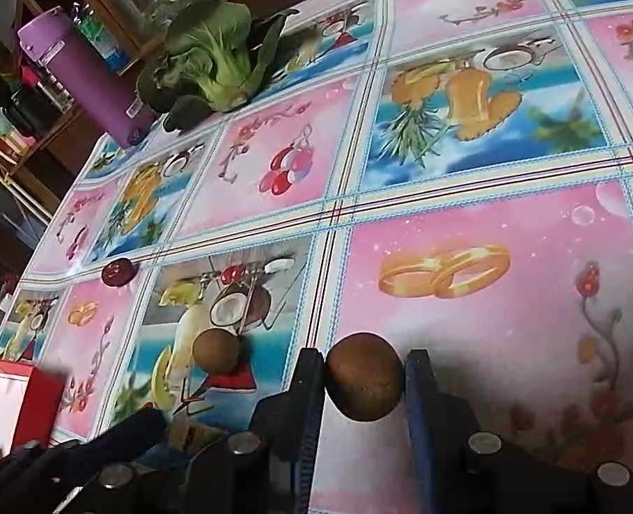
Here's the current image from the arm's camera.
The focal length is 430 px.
Question: How far apart are the spot at pixel (340, 428) and the spot at pixel (608, 51) in real space, point to point? Report lengths in millimetres. Reply in plain English.
Answer: The distance separating the spot at pixel (340, 428) and the spot at pixel (608, 51) is roughly 239 mm.

Question: Quick one: depth of the spot at pixel (352, 320)? Report lengths in millimetres. Reply in plain English.
Answer: The picture puts the spot at pixel (352, 320) at a depth of 172 mm.

Question: How far does the camera sit from the spot at pixel (340, 428)? Report lengths in millimetres. Reply in plain English.
Answer: The depth of the spot at pixel (340, 428) is 147 mm.

Question: The spot at pixel (21, 229) or the spot at pixel (138, 124), farther from camera? Reply in plain English.
Answer: Comparing the spot at pixel (138, 124) and the spot at pixel (21, 229), the more distant object is the spot at pixel (21, 229).

Question: What's the range from the camera to the spot at pixel (232, 425)? Report lengths in millimetres. Reply in plain English.
Answer: The camera sees the spot at pixel (232, 425) at a depth of 173 mm.

